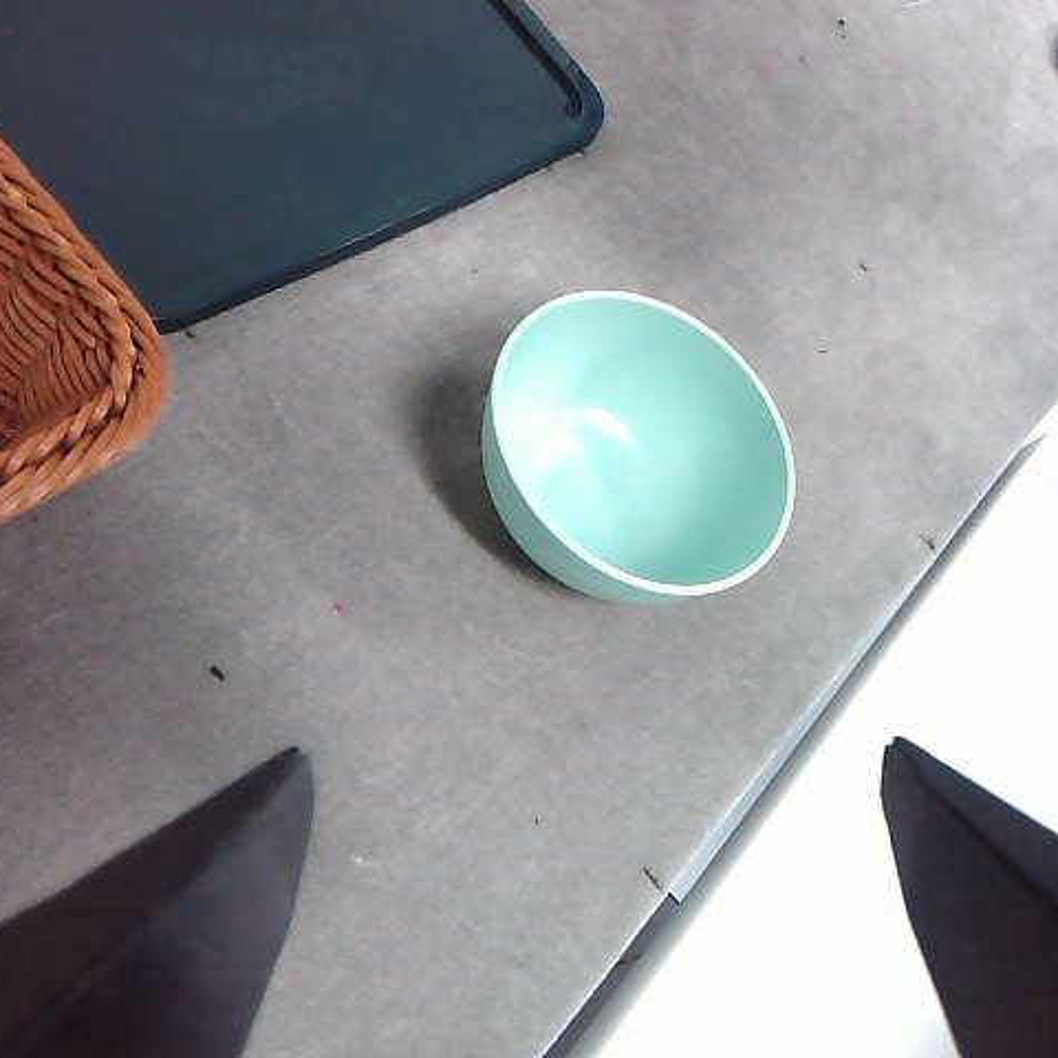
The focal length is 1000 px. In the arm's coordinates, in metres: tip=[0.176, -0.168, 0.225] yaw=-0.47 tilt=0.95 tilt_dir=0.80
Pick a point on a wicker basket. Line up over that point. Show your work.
Wicker basket: at (23, 364)
Going straight down, the gripper lands at: (335, 971)
Error right in the image ≈ -0.116 m
Error up in the image ≈ 0.151 m
Image right, in the arm's axes = (cos(yaw), sin(yaw)) = (cos(-0.47), sin(-0.47)) = (0.892, -0.453)
Image up, in the arm's axes = (-sin(yaw), cos(yaw)) = (0.453, 0.892)
Move = error right × image right + error up × image up = -0.116 × (0.892, -0.453) + 0.151 × (0.453, 0.892) = (-0.035, 0.187) m
New position = tip + move = (0.176, -0.168) + (-0.035, 0.187) = (0.141, 0.019) m
Distance to move = √((-0.035)² + 0.187²) = 0.190 m
Lined up to begin with (within 0.02 m)? 0.190 ≥ 0.02, so no
